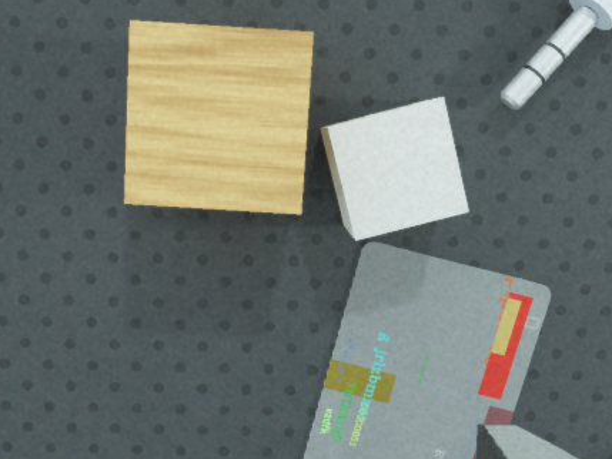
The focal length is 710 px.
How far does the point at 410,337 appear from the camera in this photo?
0.199 metres

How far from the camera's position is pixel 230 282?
0.195m

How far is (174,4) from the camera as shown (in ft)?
0.605

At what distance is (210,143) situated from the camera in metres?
0.152

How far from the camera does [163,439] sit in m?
0.200

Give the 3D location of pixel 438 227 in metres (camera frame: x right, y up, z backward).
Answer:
(0.036, 0.001, -0.196)

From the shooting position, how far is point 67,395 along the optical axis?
0.647 feet

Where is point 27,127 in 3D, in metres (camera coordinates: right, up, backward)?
(-0.074, 0.027, -0.187)

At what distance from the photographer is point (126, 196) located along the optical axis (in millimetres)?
152

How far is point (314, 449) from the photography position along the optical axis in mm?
202
